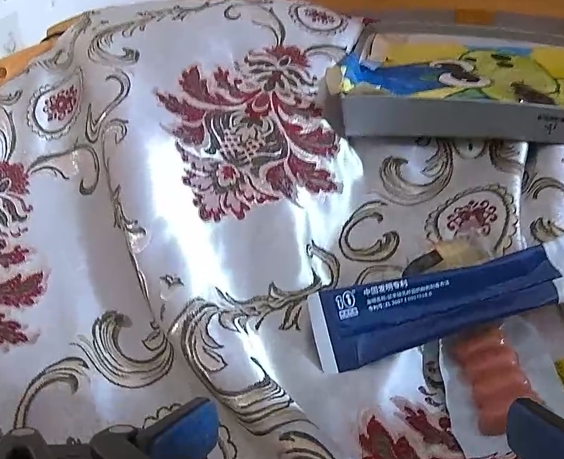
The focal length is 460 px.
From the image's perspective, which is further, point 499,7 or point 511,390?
point 499,7

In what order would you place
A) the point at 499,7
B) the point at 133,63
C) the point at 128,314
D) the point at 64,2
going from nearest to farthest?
the point at 128,314, the point at 133,63, the point at 499,7, the point at 64,2

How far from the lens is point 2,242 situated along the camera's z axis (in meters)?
0.266

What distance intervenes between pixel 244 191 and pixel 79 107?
171mm

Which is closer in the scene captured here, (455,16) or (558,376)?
(558,376)

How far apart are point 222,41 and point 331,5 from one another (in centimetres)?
19.3

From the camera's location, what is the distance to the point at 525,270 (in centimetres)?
21.9

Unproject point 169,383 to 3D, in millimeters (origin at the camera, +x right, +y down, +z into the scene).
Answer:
(-62, 79, 227)

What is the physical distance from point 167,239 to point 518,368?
0.679 feet

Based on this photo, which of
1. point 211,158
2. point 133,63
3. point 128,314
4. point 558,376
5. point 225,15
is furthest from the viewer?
point 225,15

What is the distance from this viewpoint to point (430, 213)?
0.311 meters

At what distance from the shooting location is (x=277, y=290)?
0.272m

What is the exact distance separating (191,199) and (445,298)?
17.5cm

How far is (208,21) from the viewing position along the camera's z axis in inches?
15.86

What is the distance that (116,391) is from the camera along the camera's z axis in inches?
8.58

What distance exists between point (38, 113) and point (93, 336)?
0.219 m

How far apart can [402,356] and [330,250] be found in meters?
0.099

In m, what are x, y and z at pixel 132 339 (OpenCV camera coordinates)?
(-0.089, 0.060, 0.247)

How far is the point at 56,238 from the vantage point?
0.932ft

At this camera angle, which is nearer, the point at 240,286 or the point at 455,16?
the point at 240,286

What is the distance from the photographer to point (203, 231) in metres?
0.288

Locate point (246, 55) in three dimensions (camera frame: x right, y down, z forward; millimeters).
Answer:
(-37, -157, 390)

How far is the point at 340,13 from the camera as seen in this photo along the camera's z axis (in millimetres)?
515
